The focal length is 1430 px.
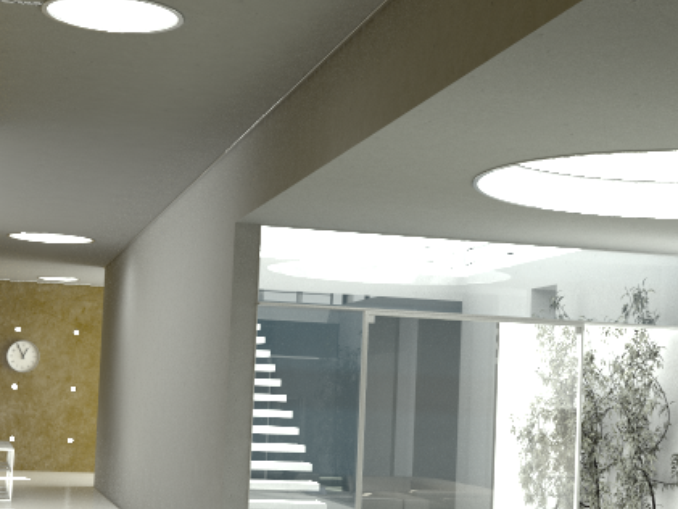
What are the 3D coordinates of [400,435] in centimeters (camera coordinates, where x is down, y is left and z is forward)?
(137, -46, 1075)

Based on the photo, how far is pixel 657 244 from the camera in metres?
10.8

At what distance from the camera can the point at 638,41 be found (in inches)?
198

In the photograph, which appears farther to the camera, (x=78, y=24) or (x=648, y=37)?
(x=78, y=24)

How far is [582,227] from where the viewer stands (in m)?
10.1

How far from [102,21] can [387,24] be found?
5.40 feet

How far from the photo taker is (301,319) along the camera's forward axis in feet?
35.1

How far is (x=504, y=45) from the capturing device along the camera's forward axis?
5227 mm

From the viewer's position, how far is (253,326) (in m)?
10.6

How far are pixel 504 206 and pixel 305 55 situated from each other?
1.96 metres

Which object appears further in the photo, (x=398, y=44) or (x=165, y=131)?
(x=165, y=131)

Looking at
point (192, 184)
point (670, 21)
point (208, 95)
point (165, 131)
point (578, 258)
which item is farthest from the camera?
point (192, 184)

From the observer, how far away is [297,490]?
34.7 feet

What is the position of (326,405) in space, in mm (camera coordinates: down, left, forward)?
(1130, 96, 10674)

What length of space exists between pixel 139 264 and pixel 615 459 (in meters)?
6.73

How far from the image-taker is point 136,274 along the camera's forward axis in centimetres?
1726

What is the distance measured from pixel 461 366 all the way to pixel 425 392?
346mm

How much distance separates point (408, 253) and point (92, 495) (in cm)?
994

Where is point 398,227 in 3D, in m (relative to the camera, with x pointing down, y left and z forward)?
(-0.19, -0.44, 10.54)

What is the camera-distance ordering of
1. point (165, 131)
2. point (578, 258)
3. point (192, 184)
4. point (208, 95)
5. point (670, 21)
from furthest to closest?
point (192, 184) → point (578, 258) → point (165, 131) → point (208, 95) → point (670, 21)

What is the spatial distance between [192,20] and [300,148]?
4.80ft

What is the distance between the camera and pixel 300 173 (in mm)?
8514

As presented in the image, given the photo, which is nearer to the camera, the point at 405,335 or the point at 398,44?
the point at 398,44
